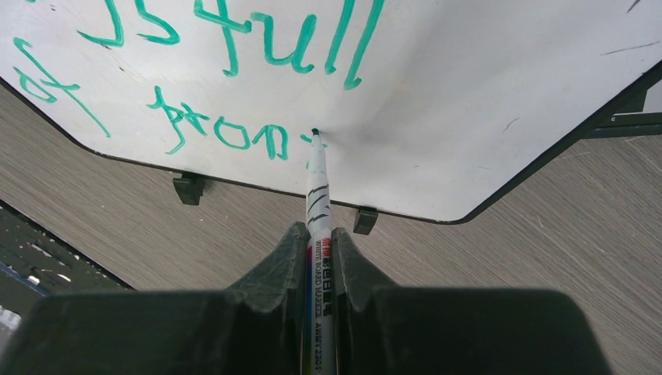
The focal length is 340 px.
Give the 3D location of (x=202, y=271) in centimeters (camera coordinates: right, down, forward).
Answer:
(-11.7, 7.4, 31.6)

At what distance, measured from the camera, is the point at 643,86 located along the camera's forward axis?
4.39 inches

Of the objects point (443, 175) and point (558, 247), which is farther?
point (558, 247)

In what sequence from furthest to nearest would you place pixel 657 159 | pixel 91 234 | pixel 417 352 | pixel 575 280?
pixel 91 234, pixel 575 280, pixel 657 159, pixel 417 352

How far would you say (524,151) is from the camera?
156 millimetres

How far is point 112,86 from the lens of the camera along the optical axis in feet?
0.566

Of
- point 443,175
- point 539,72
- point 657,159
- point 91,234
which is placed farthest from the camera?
point 91,234

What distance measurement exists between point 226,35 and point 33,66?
120mm

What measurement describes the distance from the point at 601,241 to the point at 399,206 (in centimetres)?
18.3

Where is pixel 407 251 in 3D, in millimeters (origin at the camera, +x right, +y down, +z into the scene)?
(70, 52, 294)

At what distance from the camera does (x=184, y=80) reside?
0.512 ft

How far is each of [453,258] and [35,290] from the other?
1.333 feet

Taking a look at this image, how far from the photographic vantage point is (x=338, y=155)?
0.193 meters

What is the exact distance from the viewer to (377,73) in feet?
0.424

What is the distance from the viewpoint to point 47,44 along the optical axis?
15.1 centimetres

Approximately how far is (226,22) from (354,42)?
1.85 inches

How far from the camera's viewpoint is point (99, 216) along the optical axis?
1.007 ft

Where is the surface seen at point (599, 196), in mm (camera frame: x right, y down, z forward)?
(218, 3, 266)

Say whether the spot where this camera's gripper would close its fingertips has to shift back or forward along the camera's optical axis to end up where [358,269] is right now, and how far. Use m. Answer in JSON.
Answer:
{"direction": "back", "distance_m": 0.055}

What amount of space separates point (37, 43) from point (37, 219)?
0.234 meters

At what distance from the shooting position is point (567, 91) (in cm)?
11.9

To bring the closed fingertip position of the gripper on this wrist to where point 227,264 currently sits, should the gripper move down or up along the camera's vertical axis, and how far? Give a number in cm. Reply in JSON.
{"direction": "down", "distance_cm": 4.9}

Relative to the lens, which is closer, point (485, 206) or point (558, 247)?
point (485, 206)

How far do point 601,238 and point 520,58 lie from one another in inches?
9.75

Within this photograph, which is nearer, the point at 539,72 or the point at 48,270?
the point at 539,72

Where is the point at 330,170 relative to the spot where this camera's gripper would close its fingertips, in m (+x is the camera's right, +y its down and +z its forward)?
(0.005, -0.031, 0.063)

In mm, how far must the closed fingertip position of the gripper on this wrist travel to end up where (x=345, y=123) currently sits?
54
